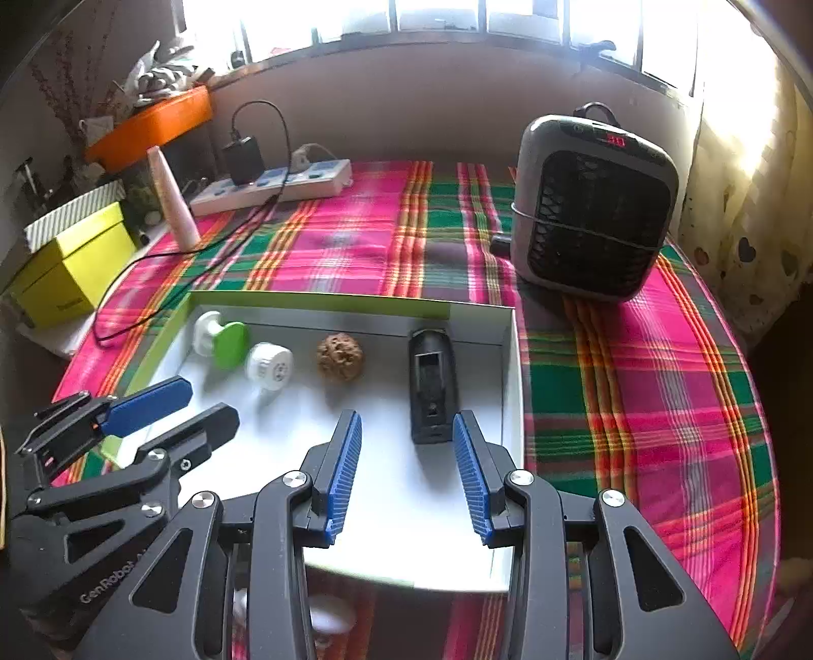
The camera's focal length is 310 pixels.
The estimated width of the brown wrinkled walnut is 2.9 centimeters.
